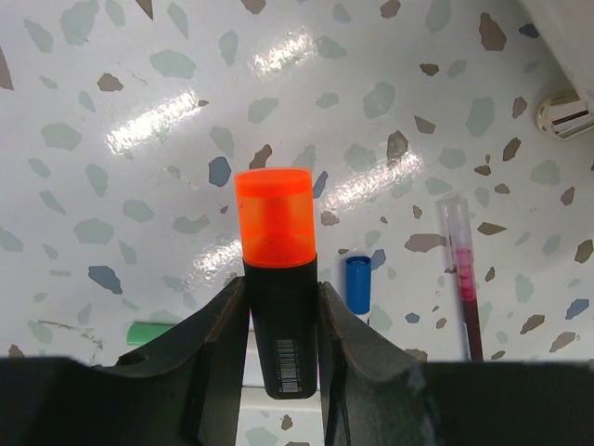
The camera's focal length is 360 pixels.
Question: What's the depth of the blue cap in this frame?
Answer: About 20 centimetres.

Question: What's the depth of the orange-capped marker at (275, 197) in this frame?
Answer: About 12 centimetres.

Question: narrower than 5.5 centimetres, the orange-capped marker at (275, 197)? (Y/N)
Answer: Y

